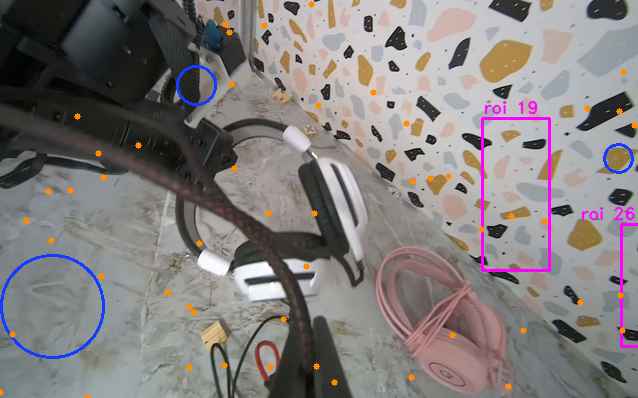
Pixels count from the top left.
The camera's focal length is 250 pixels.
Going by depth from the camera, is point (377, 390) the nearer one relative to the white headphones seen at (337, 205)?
No.
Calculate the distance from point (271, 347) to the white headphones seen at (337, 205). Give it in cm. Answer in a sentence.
distance from point (271, 347) to the white headphones seen at (337, 205) is roughly 29.7 cm
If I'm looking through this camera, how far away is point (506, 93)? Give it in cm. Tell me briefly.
The picture puts point (506, 93) at a depth of 42.6 cm.
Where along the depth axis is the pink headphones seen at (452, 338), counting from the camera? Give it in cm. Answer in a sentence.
The camera is separated from the pink headphones seen at (452, 338) by 40.3 cm.
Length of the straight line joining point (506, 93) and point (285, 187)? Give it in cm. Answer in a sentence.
Measured point to point, point (506, 93) and point (285, 187) are 43.7 cm apart.
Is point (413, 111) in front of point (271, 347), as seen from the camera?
No.
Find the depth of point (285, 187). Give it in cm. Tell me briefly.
The camera sees point (285, 187) at a depth of 56.7 cm.
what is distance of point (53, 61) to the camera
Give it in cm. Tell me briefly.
The z-distance from the camera to point (53, 61) is 11.7 cm.
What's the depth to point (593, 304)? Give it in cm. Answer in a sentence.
The estimated depth of point (593, 304) from the camera is 51.6 cm.
